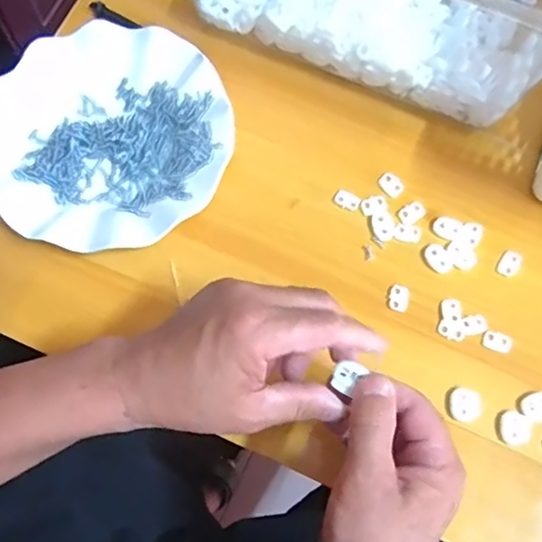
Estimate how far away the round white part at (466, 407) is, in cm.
39.8
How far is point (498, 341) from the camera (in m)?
0.412
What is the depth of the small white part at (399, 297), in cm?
41.7
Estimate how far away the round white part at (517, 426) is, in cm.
39.4
